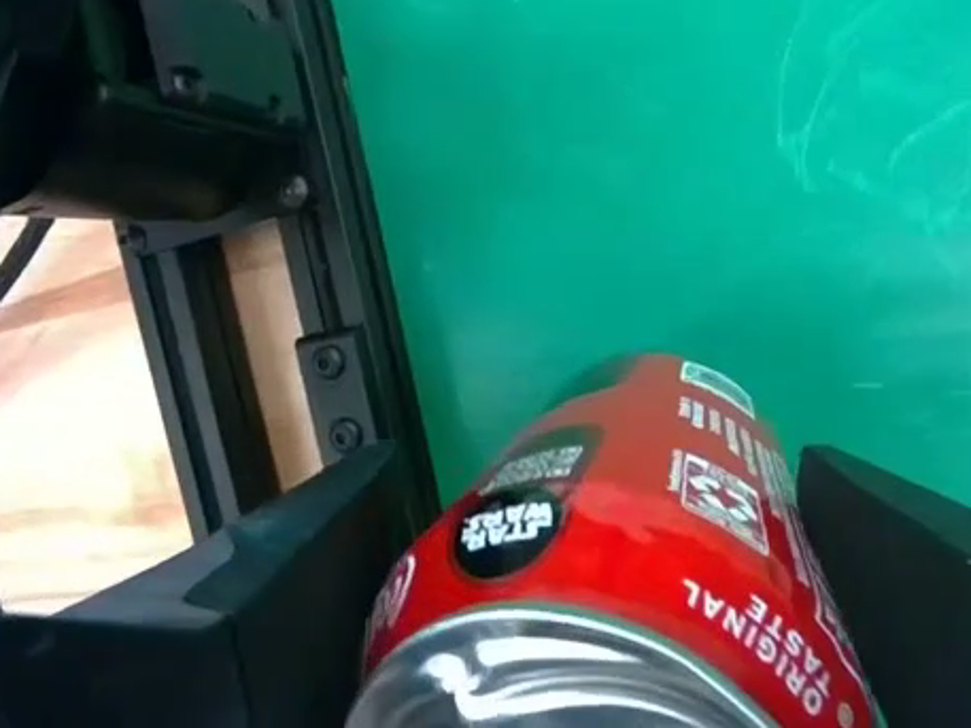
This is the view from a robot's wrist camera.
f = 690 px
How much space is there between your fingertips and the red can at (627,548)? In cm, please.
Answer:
3.7
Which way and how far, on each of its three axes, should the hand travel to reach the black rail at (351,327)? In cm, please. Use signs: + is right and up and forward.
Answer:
(-5.8, +0.1, +7.2)
